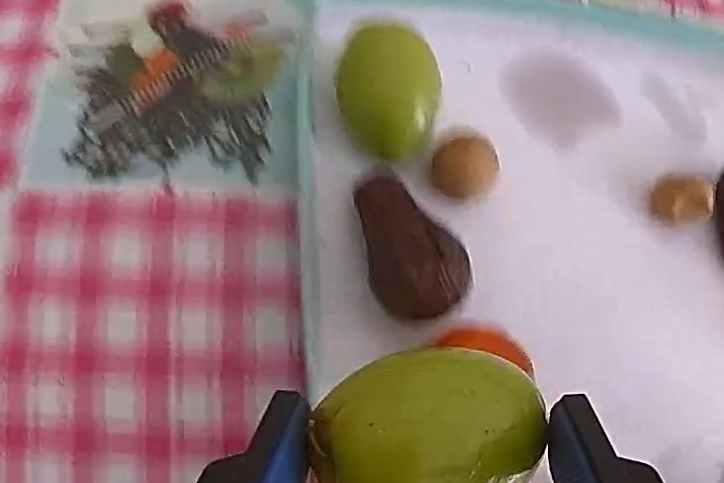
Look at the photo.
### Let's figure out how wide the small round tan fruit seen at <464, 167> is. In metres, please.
Approximately 0.025 m.

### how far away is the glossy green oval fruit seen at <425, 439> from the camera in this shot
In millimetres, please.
Approximately 102 mm.

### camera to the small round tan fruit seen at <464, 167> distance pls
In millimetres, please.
Approximately 211 mm.

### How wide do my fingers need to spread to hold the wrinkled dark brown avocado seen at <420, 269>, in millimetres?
Approximately 28 mm.

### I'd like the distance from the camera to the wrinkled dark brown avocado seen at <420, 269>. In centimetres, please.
Approximately 18.5 cm.

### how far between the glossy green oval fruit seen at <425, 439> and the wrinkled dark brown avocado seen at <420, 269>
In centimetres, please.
Approximately 8.7 cm.

